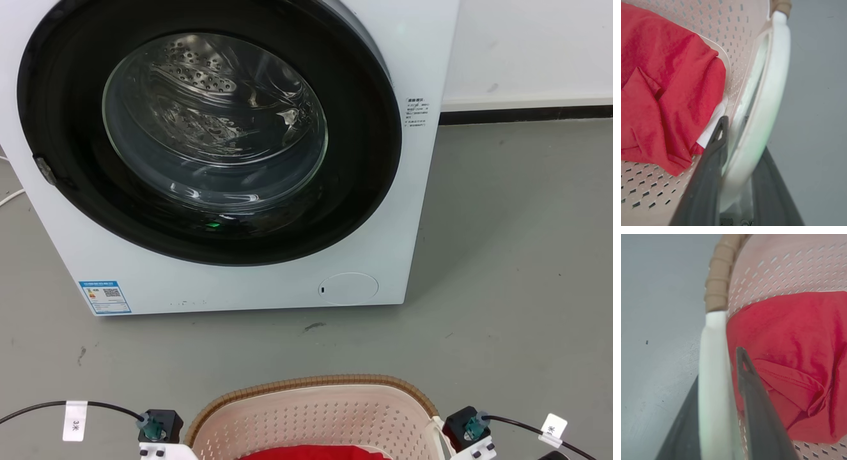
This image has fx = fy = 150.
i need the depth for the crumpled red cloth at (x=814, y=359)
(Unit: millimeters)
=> 216 millimeters
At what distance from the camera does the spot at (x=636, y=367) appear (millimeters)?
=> 364 millimeters
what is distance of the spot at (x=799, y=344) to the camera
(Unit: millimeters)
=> 216 millimeters
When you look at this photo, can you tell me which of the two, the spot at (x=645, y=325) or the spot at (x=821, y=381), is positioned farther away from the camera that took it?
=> the spot at (x=645, y=325)
